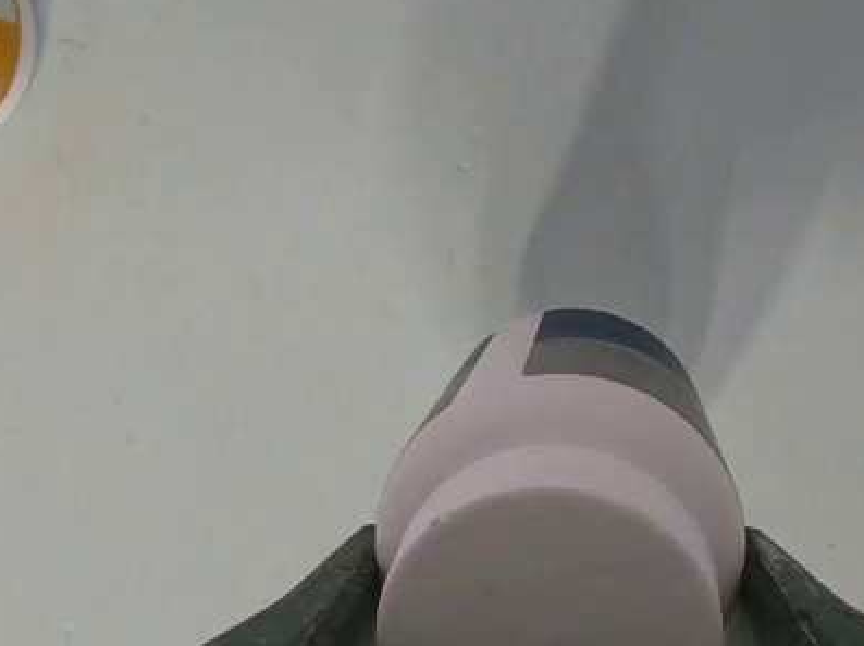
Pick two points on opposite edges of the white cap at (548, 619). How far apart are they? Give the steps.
Real size ≈ 3.9 cm
Edge pixels: (379, 619), (721, 619)
Apparent size = 721 - 379 = 342 px
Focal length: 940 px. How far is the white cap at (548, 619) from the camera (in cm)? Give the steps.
Depth = focal length · real size / apparent size = 940 · 3.9 / 342 = 10.7 cm
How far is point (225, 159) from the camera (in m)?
0.209
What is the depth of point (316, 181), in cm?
20.7
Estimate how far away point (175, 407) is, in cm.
22.0
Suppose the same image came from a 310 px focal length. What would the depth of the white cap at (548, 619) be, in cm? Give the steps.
Depth = focal length · real size / apparent size = 310 · 3.9 / 342 = 3.5 cm
